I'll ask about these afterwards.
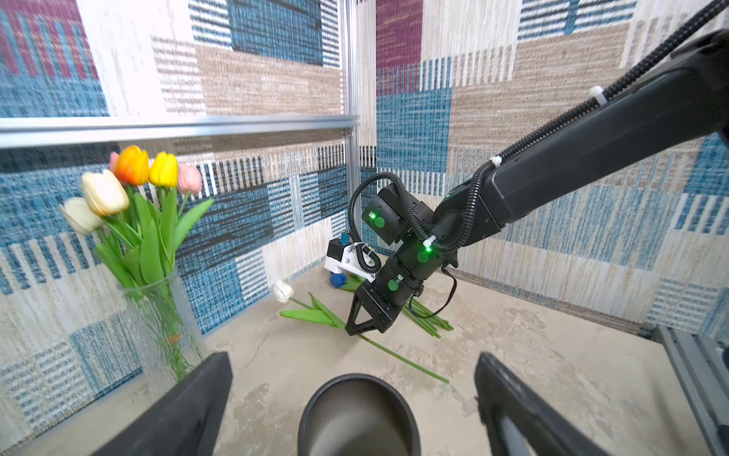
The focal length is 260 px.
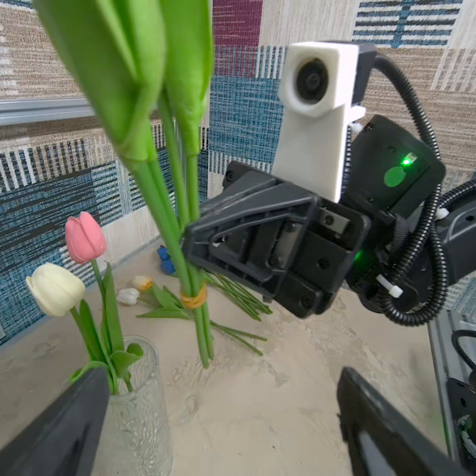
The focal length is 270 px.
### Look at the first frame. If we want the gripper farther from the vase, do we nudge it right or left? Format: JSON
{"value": "right"}

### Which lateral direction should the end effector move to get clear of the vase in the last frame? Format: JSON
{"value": "right"}

